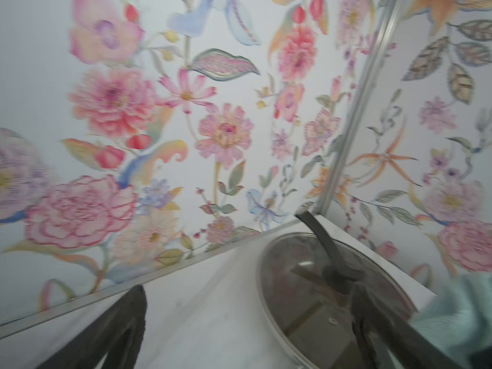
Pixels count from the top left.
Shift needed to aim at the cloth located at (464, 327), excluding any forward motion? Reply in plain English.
Shift it 8.1 inches to the right and 4.6 inches down.
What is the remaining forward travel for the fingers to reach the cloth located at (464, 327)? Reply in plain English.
2.1 inches along the approach axis.
